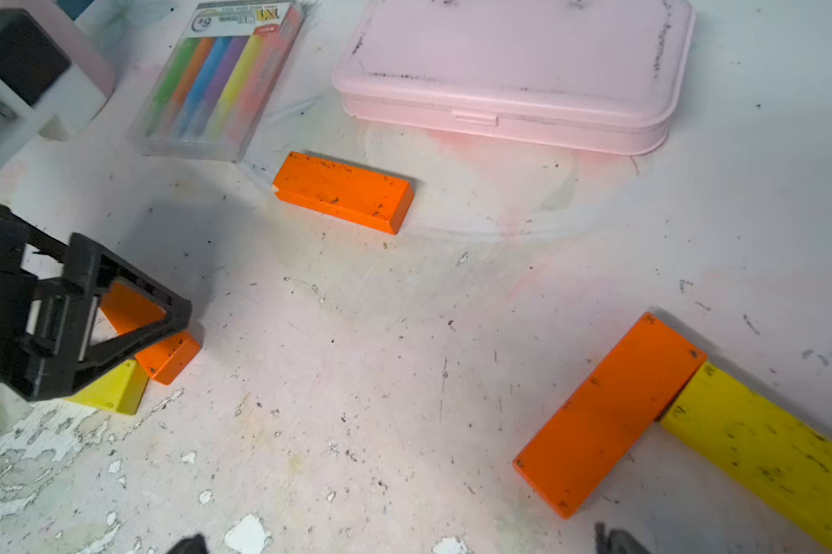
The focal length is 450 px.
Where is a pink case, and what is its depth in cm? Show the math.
Position in the image: (556, 67)
Edge pixels: (353, 33), (681, 78)
Apparent size = sqrt((681 - 353)**2 + (78 - 33)**2) = 331 px
Actual size ~ 19.4 cm
Depth = focal length * actual size / apparent size = 450 * 19.4 / 331 = 26.4 cm
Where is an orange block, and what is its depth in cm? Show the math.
Position in the image: (651, 365)
Edge pixels: (538, 492), (678, 334)
Apparent size = sqrt((678 - 538)**2 + (492 - 334)**2) = 211 px
Actual size ~ 8.8 cm
Depth = focal length * actual size / apparent size = 450 * 8.8 / 211 = 18.8 cm
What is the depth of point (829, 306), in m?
0.201
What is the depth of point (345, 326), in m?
0.259
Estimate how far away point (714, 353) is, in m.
0.205
